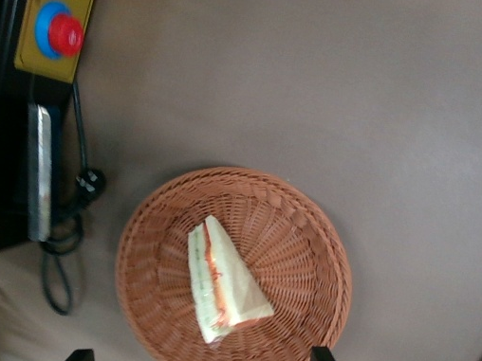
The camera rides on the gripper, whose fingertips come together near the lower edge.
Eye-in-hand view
Which direction and how far sideways to align the fingertips with the white bread wedge? Report lengths in cm. Round it.
Answer: Roughly 2 centimetres to the left.
From this vantage point, how far off is the basket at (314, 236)? Report lengths in cm. Round it.
Answer: Approximately 44 centimetres.
Could you tell me how far to the left or right the basket is from the fingers? Report lengths in cm. Round it.
Answer: Around 9 centimetres to the right.
